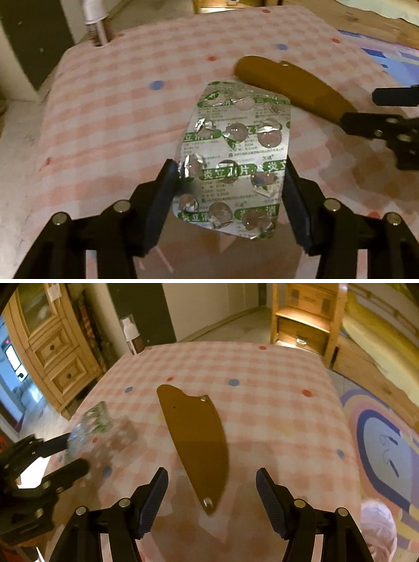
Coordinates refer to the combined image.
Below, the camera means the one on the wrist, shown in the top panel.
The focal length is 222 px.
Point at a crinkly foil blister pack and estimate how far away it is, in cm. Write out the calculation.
Position in the image: (235, 155)
Edge pixels: (178, 147), (285, 168)
Size in pixels = sqrt((285 - 178)^2 + (168 - 147)^2) = 109 px
True size: about 5.9 cm
Distance = focal length * true size / size in pixels = 222 * 5.9 / 109 = 12.0 cm
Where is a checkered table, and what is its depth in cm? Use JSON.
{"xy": [119, 97], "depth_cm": 20.4}
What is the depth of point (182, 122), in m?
0.185
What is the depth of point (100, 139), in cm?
16.9
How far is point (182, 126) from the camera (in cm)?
18.3
